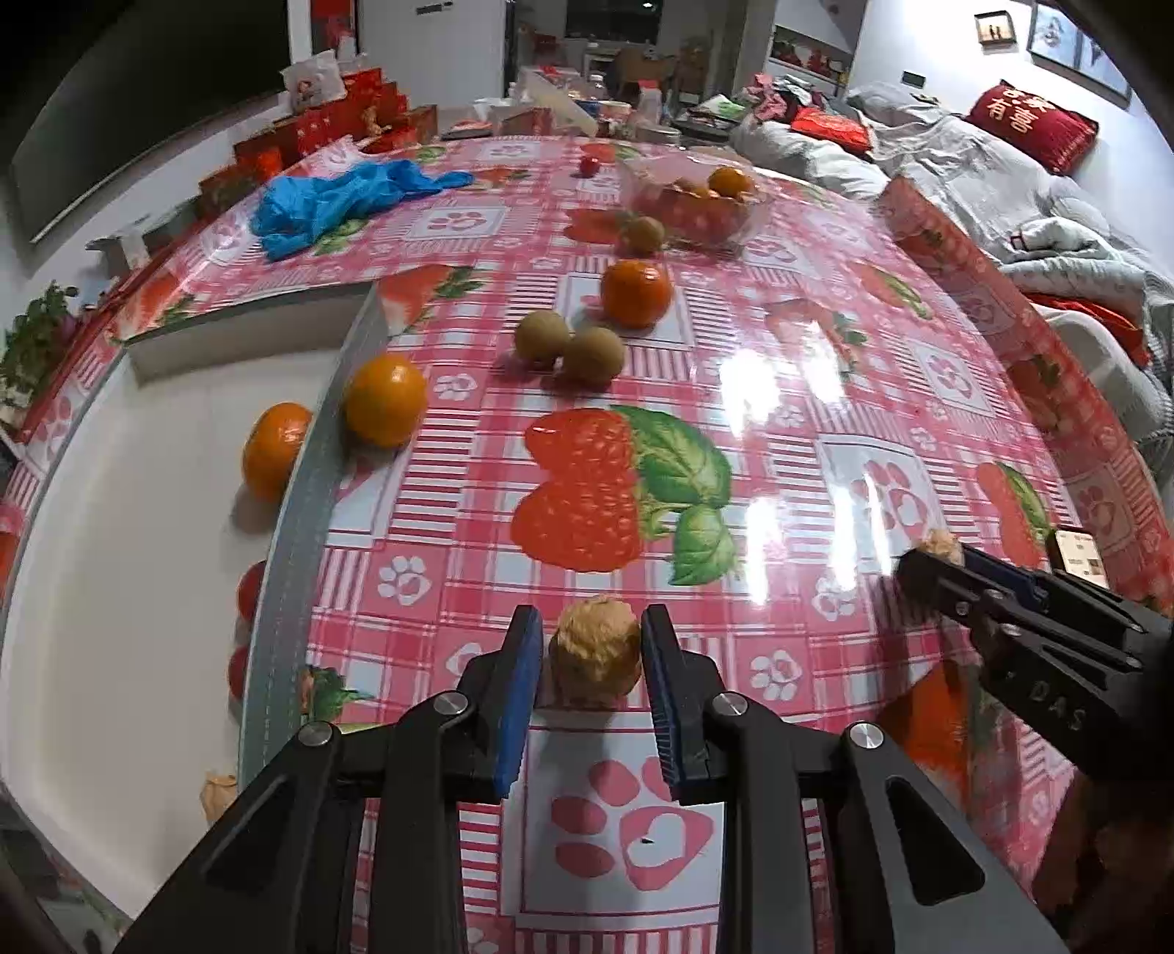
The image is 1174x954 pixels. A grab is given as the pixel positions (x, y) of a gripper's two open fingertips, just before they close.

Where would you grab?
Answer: [[484, 335], [660, 390]]

